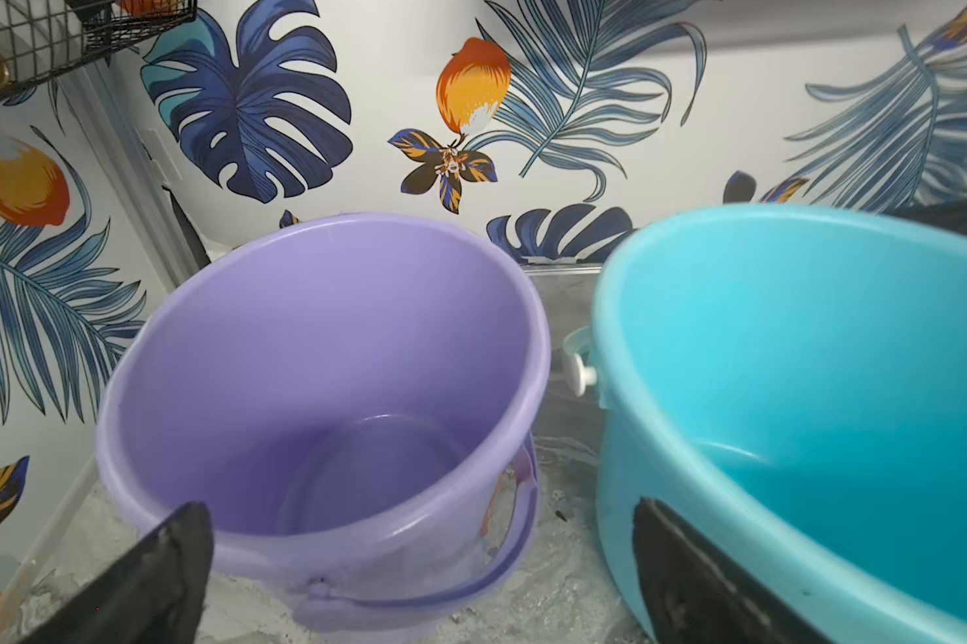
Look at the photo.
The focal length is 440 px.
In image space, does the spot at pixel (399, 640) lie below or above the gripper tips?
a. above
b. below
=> b. below
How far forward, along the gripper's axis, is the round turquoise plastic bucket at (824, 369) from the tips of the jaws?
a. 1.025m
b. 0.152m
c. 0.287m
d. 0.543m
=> b. 0.152m
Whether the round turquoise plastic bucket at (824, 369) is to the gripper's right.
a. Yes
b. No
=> a. Yes
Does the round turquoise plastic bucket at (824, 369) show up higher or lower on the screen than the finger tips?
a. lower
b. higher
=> b. higher
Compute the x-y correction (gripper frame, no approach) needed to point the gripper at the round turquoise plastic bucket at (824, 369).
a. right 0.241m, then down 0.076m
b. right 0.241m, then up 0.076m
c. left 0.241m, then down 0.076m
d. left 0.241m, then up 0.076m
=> a. right 0.241m, then down 0.076m
